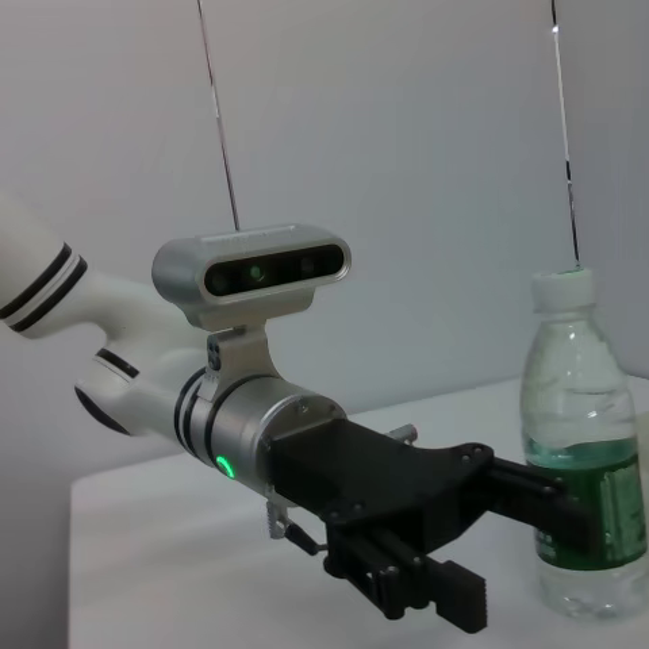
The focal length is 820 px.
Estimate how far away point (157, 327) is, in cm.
50.3
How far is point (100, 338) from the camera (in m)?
0.826
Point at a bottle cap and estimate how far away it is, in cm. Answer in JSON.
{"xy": [560, 291], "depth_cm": 40.0}
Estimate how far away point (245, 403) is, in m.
0.418
